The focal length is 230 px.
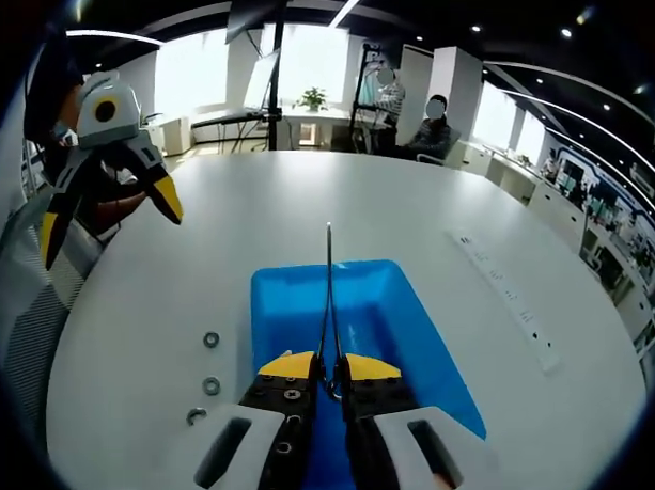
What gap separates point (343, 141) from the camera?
8.543 ft

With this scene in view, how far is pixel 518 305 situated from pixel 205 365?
37.3cm

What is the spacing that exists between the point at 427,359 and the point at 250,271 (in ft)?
0.631

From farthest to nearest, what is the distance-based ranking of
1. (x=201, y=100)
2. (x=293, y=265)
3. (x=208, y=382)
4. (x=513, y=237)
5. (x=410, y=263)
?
(x=201, y=100), (x=513, y=237), (x=410, y=263), (x=293, y=265), (x=208, y=382)

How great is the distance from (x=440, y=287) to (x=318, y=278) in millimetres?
158

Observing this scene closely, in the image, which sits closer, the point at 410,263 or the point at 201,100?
the point at 410,263

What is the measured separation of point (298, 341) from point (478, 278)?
25.3cm

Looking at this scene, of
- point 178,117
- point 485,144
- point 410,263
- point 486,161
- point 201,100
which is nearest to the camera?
point 410,263

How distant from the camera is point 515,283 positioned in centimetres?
25.9

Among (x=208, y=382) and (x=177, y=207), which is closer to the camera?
(x=208, y=382)

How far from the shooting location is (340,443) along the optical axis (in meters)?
0.108

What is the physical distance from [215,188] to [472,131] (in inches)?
193.56

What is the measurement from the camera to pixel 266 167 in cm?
51.3

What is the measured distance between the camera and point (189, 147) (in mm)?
3488

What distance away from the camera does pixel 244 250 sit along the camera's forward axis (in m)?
0.262

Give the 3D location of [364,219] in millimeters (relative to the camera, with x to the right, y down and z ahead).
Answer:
(59, -40, 350)

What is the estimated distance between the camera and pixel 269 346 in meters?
0.167

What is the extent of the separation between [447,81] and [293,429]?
4.497 metres

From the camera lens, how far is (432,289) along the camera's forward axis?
0.785 feet

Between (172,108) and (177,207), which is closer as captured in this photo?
(177,207)

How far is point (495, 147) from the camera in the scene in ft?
12.056

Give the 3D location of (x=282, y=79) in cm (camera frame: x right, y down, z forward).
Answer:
(-77.7, -284.7, 306.7)

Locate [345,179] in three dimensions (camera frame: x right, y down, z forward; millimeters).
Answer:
(39, -143, 482)
